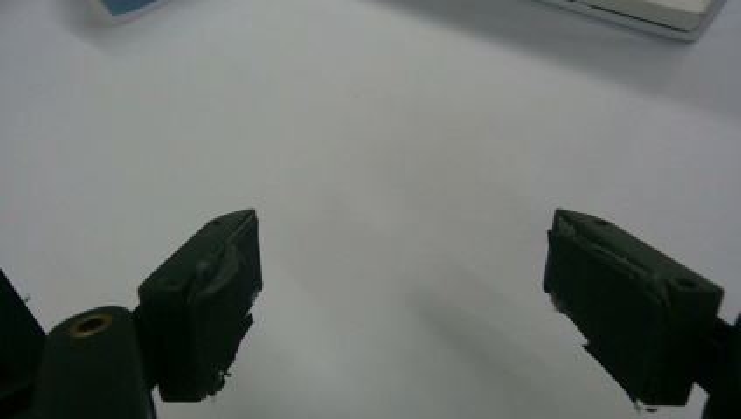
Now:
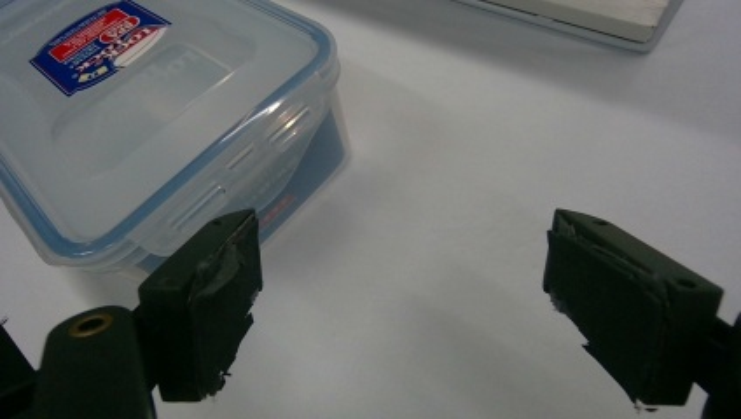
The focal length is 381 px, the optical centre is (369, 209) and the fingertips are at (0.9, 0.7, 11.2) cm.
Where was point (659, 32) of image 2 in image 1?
[707, 21]
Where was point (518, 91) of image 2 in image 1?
[548, 81]
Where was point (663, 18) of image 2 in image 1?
[711, 6]
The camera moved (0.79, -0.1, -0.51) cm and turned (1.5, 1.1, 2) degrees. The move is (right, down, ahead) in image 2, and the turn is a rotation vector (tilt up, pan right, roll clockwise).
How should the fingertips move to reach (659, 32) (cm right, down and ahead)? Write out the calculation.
Same point in image 1: (707, 21)
Lens distortion: small, but the point shifts too little to triangulate reliably
Estimated depth ≈ 20.4 cm
Right of the camera ≈ 15.7 cm
Down from the camera ≈ -9.6 cm
Offset = (right, down, depth) - fingertips = (15.7, -9.6, 20.4) - (0.9, 0.7, 11.2) = (14.8, -10.3, 9.2) cm
Between the fingers? no
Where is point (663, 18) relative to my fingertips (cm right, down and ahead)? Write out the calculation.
Same point in image 1: (711, 6)
Lens distortion: small, but the point shifts too little to triangulate reliably
Estimated depth ≈ 20.3 cm
Right of the camera ≈ 15.8 cm
Down from the camera ≈ -10.3 cm
Offset = (right, down, depth) - fingertips = (15.8, -10.3, 20.3) - (0.9, 0.7, 11.2) = (14.9, -11.0, 9.1) cm
Between the fingers? no
